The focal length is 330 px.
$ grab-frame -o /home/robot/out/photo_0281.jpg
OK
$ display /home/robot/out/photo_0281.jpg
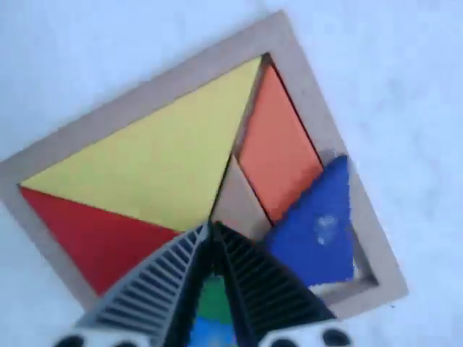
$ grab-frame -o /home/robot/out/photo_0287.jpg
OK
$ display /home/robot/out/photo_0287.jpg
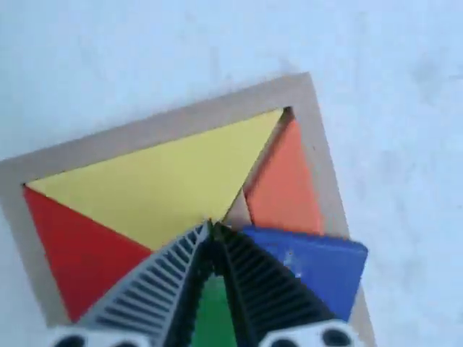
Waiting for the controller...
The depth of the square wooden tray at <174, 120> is 117 mm.
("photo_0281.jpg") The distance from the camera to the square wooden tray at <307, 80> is 106 mm.
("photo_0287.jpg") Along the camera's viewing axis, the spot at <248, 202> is 121 mm out.
